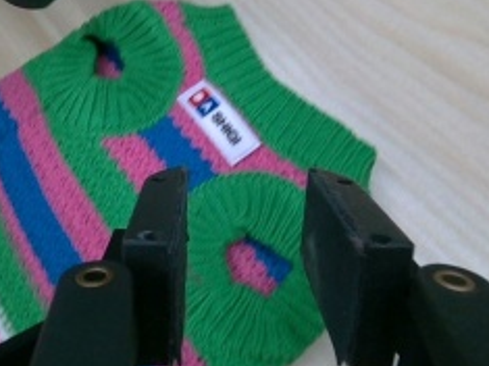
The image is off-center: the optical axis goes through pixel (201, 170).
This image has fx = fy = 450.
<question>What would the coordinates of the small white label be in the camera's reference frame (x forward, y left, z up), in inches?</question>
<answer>(7.1, -0.1, 1.0)</answer>
